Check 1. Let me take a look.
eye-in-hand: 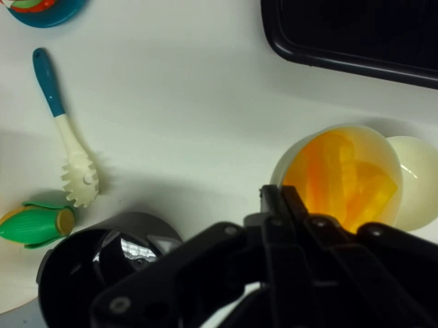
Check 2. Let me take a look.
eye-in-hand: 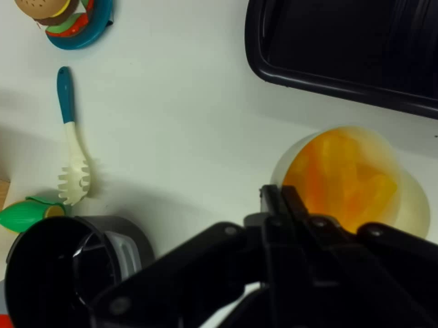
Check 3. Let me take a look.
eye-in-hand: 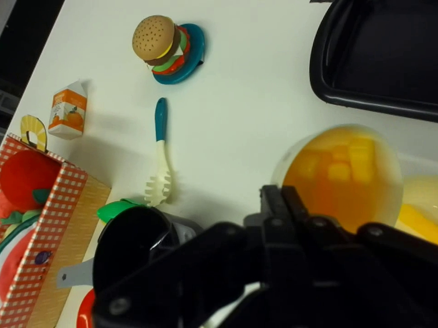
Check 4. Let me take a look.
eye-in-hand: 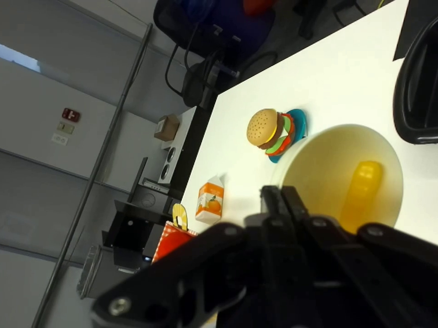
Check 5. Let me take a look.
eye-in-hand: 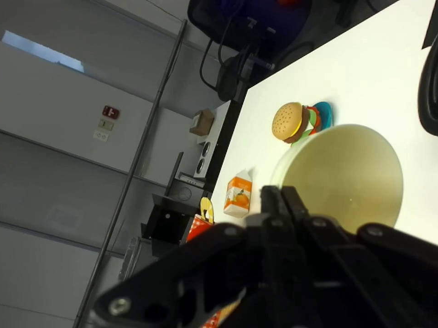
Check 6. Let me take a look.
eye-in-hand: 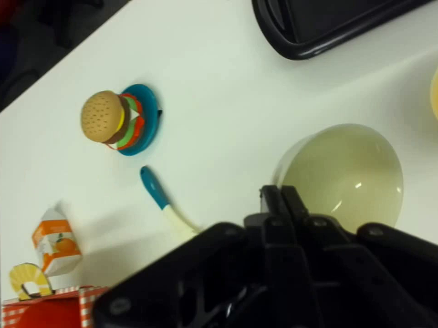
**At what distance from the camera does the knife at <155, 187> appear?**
About 0.411 meters.

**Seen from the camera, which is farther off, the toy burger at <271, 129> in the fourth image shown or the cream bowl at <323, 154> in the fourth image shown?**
The toy burger.

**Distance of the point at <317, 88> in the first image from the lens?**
About 0.315 meters.

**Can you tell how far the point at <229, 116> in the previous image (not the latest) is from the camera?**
About 2.452 meters.

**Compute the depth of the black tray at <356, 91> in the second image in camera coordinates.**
About 0.277 meters.

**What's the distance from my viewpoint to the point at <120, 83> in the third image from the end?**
About 2.835 meters.

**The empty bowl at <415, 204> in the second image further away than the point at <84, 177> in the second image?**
No.

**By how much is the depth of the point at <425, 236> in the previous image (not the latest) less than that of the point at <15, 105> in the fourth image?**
2.103 meters.

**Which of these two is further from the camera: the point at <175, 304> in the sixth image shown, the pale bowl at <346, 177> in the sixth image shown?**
The pale bowl at <346, 177> in the sixth image shown.

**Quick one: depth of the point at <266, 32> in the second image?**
About 0.318 meters.

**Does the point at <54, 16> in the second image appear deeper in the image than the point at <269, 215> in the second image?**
Yes.

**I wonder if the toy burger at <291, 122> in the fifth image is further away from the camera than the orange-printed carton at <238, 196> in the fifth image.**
No.

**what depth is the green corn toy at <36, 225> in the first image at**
About 0.312 meters.

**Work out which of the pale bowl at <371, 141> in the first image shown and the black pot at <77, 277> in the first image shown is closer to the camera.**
The pale bowl.

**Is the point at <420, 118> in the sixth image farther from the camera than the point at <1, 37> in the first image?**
No.

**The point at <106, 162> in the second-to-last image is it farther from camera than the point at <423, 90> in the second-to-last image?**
Yes.

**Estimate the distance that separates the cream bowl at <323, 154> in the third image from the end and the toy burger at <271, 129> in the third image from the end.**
About 0.342 meters.

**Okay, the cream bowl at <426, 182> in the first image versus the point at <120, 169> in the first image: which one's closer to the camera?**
The cream bowl at <426, 182> in the first image.

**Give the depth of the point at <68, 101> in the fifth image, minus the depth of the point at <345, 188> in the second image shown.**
2.395 meters.

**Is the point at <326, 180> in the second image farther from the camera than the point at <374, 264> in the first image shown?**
Yes.

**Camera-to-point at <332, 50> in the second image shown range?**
About 0.317 meters.

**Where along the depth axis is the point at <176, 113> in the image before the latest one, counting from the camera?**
About 2.903 meters.

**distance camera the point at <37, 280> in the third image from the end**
About 2.500 meters.

